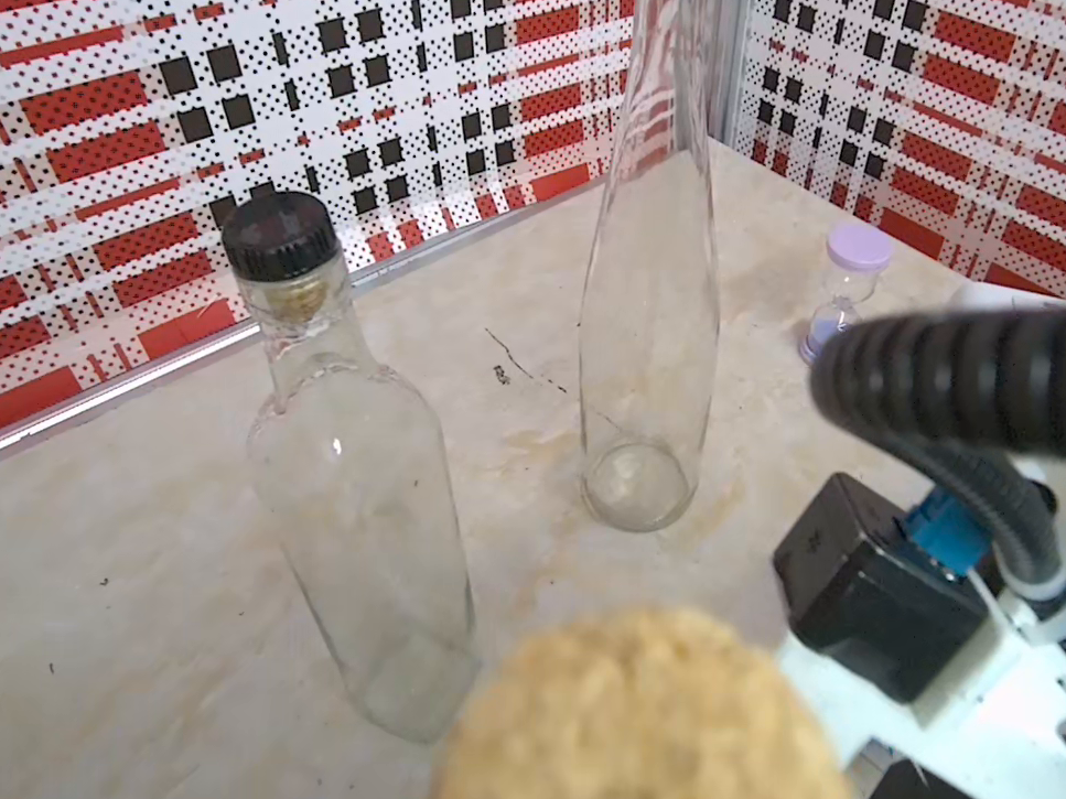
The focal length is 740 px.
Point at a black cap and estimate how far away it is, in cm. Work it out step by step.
Position in the image: (279, 231)
Opposite edges: (226, 250), (327, 214)
Size in pixels = √((327 − 226)² + (250 − 214)²) = 107 px
Actual size ≈ 2.8 cm
Depth = focal length × actual size / size in pixels = 740 × 2.8 / 107 = 19.4 cm
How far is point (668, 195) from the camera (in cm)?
32.9
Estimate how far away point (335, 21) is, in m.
0.547
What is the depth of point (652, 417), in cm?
39.8
